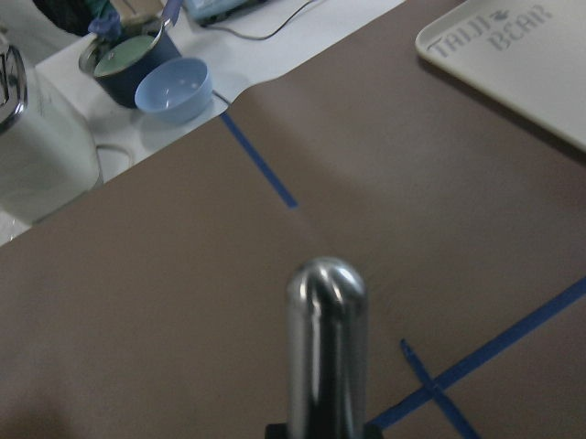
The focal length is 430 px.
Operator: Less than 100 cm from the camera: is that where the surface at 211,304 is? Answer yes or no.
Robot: Yes.
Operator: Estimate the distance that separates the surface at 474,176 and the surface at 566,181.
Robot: About 70 mm.
